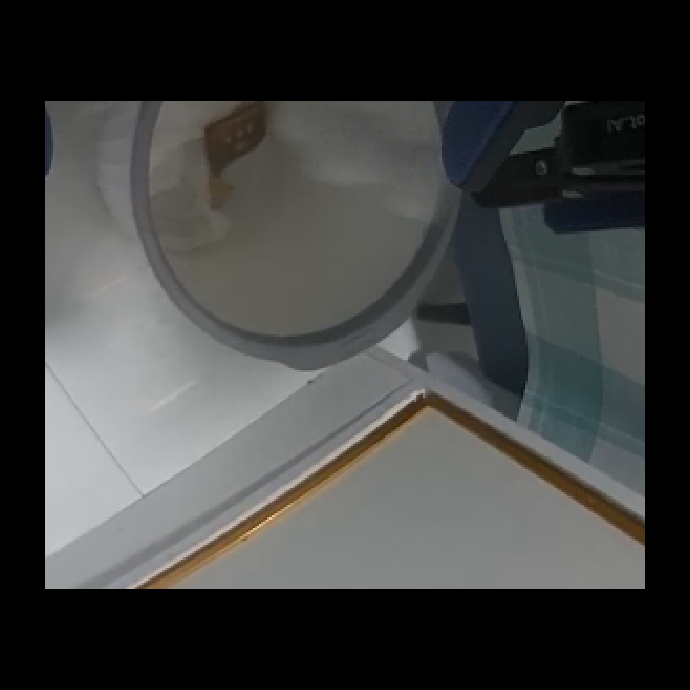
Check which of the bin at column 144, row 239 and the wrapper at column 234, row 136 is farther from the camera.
The wrapper
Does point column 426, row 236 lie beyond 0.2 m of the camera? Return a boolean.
True
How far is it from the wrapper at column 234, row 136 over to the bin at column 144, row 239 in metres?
0.223 m
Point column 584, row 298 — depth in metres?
0.382 m
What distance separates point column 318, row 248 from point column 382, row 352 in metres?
0.224 m
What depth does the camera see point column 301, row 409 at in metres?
0.559 m
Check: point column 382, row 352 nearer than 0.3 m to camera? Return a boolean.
False
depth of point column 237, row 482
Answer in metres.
0.499 m
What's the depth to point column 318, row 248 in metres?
0.394 m
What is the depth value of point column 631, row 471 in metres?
0.411 m
